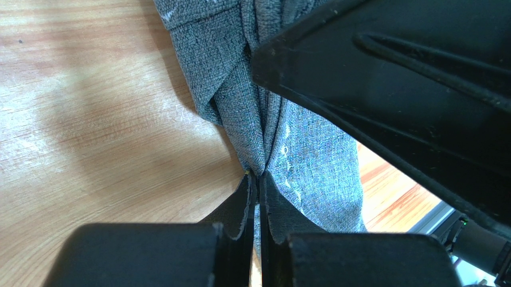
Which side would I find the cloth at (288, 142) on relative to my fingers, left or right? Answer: Right.
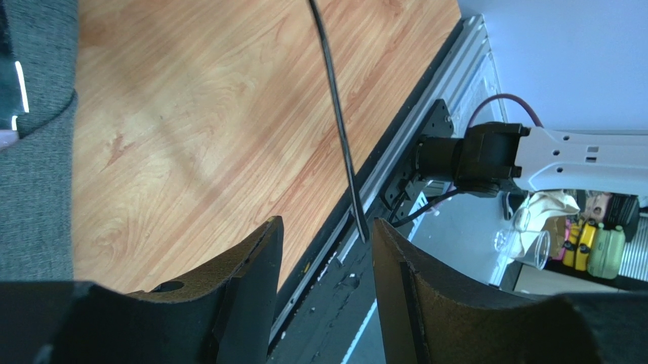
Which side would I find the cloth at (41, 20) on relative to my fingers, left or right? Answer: Left.
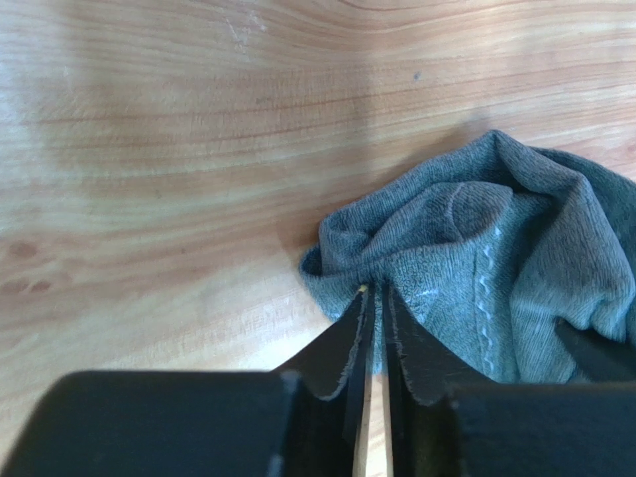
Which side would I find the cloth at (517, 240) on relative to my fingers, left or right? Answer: Right.
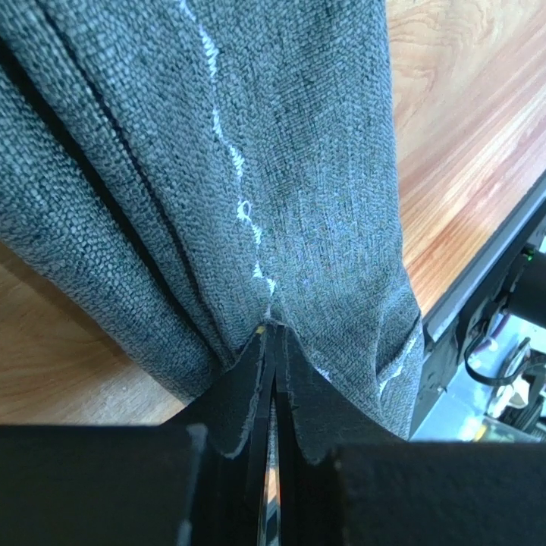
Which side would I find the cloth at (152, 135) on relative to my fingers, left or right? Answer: Left.
